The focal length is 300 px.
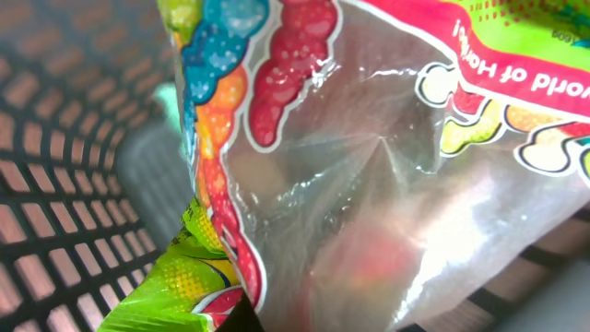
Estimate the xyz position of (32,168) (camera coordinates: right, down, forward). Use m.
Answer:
(-0.194, 0.001, 0.217)

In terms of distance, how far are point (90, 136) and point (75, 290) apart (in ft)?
0.493

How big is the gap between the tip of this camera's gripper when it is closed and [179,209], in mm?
278

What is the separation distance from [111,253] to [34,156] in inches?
3.65

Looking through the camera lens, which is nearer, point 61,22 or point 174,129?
point 61,22

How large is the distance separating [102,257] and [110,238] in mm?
26

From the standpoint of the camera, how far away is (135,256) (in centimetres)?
27.1

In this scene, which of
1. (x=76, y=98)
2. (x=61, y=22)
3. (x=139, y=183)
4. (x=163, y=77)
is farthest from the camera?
(x=139, y=183)

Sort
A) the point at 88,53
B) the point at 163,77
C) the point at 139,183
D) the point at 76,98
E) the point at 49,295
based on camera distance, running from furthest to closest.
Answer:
the point at 139,183 → the point at 163,77 → the point at 76,98 → the point at 88,53 → the point at 49,295

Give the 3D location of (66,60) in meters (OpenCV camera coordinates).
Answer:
(-0.167, -0.077, 0.215)

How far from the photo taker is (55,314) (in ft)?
0.549

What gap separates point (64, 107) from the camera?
0.785 feet

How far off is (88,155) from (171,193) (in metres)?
0.091

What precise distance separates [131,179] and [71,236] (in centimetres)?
13.0

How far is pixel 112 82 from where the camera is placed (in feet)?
0.841

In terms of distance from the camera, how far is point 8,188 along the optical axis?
7.44 inches

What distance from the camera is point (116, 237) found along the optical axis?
0.264 meters

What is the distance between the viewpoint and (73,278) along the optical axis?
0.193m

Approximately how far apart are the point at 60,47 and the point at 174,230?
0.665ft

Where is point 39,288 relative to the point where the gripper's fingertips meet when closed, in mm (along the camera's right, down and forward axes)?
(-145, 35, 73)

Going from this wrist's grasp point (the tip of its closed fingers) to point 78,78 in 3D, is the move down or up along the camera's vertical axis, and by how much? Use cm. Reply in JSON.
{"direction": "up", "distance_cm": 10.3}

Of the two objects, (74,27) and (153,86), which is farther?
(153,86)

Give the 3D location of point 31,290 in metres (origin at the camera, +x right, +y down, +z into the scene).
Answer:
(-0.146, 0.068, 0.163)

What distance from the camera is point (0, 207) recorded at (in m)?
0.177

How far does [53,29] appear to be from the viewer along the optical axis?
19.3 cm
